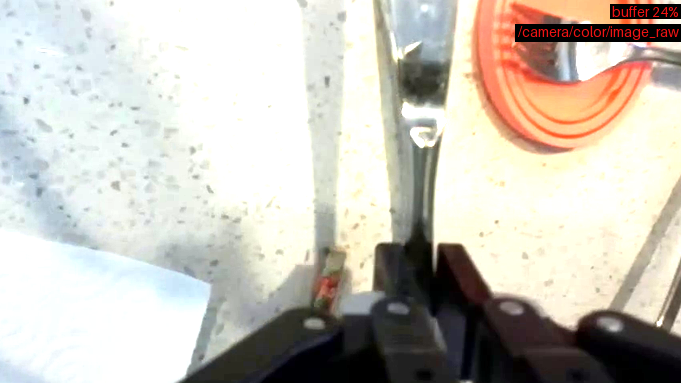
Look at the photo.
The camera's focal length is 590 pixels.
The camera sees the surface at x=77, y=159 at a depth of 17 cm.
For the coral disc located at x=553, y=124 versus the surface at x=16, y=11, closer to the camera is the surface at x=16, y=11.
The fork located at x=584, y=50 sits 25 cm from the camera.
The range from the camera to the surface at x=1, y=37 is 16 cm.
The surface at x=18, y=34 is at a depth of 16 cm.
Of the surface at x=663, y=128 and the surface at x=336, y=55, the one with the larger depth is the surface at x=663, y=128.
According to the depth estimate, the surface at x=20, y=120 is 17 cm from the camera.
